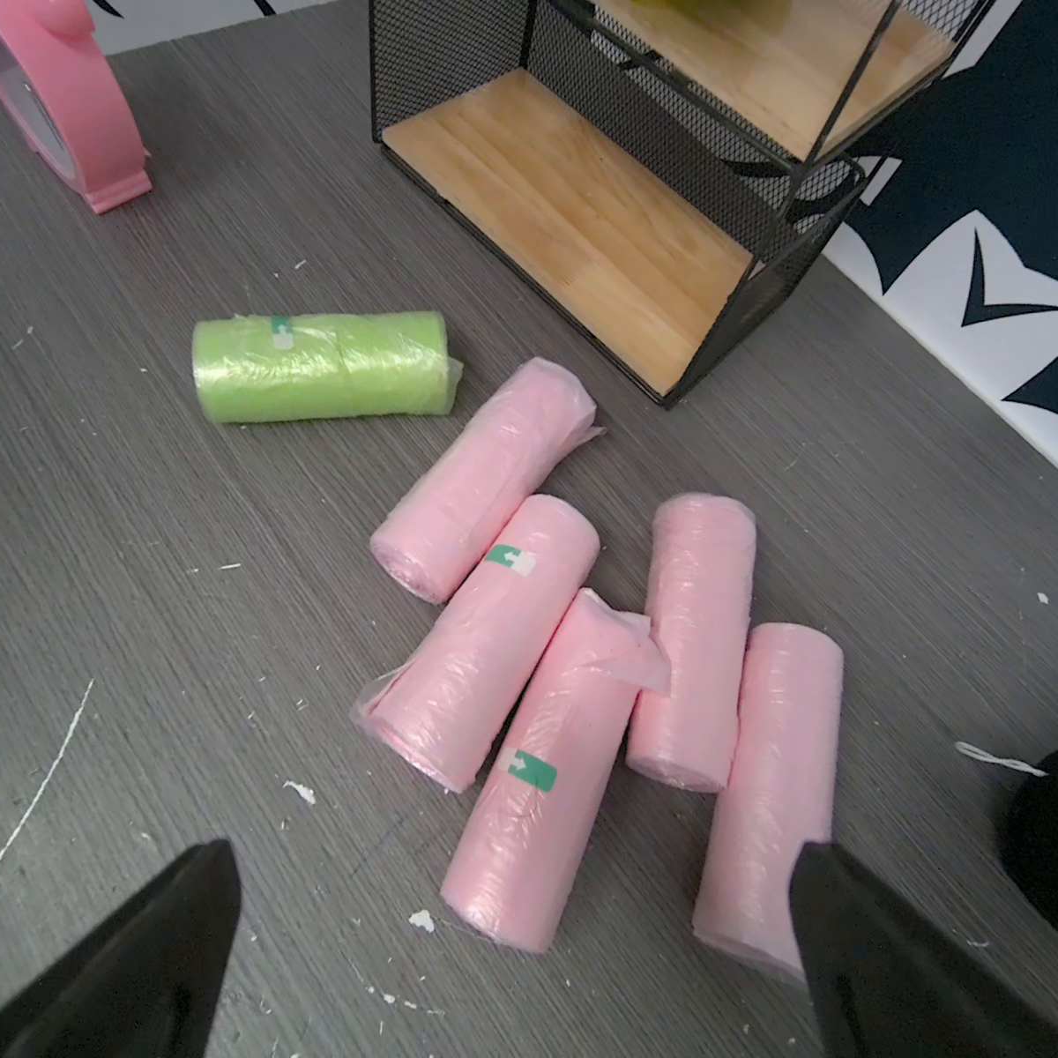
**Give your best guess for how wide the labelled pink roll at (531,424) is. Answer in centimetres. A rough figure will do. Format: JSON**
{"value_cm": 5}

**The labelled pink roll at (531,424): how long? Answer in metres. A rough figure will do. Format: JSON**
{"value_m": 0.14}

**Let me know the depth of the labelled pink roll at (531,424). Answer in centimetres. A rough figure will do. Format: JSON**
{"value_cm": 32}

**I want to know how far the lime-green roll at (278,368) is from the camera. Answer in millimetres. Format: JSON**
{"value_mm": 312}

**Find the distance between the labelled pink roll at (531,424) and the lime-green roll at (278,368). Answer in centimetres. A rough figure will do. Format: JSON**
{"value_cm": 14}

